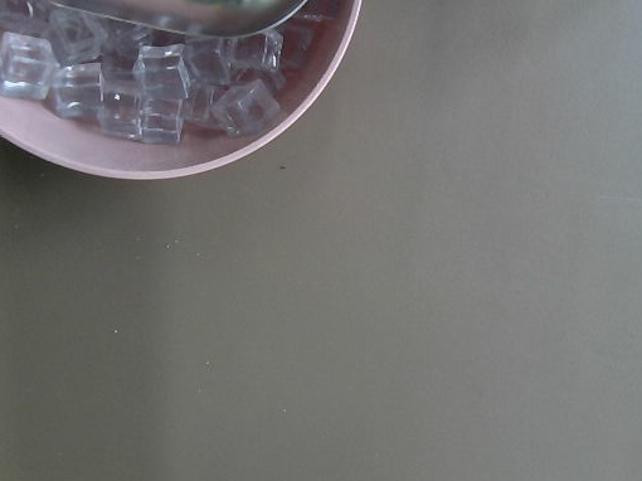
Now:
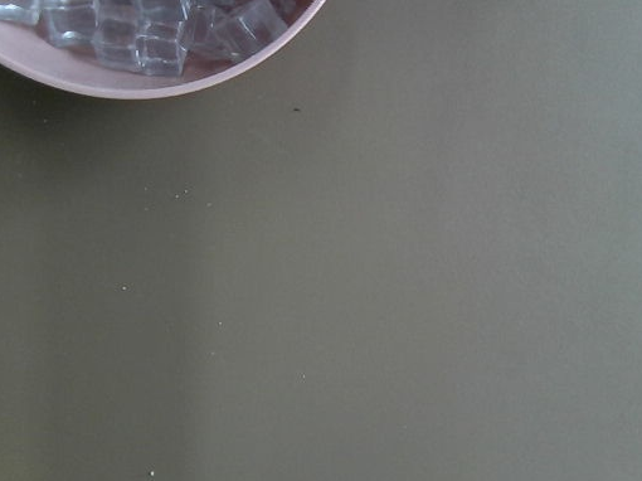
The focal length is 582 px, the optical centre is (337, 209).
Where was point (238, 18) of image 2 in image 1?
[236, 102]
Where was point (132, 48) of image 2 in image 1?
[134, 122]
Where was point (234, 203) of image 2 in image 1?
[222, 253]
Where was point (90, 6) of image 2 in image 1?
[96, 84]
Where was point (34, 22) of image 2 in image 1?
[42, 96]
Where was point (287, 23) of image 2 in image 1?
[279, 102]
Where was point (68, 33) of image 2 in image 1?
[73, 103]
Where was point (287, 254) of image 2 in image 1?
[271, 300]
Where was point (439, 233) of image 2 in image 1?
[410, 281]
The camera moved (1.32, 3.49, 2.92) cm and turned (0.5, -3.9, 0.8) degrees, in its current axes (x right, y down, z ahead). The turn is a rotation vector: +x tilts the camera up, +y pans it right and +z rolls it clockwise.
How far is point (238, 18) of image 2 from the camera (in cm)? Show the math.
Same point in image 1: (236, 102)
Lens distortion: small
Without the rotation = (236, 102) rotated by (-0.5, 3.9, -0.8) degrees = (275, 109)
Disparity in y = 109 − 18 = 91 px
Pixels from centre = 109 − 209 = -100 px
Depth = (focal length × move down − pixels from centre × move ahead) / disparity = (582 × 3.49 − (-100) × 2.92) / 91 = (2031.18 − (-292)) / 91 = 2323.18 / 91 = 25.5 cm
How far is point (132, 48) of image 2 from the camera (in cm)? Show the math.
Same point in image 1: (134, 122)
Lens distortion: small
Without the rotation = (134, 122) rotated by (-0.5, 3.9, -0.8) degrees = (177, 131)
Disparity in y = 131 − 48 = 83 px
Pixels from centre = 131 − 209 = -78 px
Depth = (focal length × move down − pixels from centre × move ahead) / disparity = (582 × 3.49 − (-78) × 2.92) / 83 = (2031.18 − (-227.76)) / 83 = 2258.94 / 83 = 27.2 cm
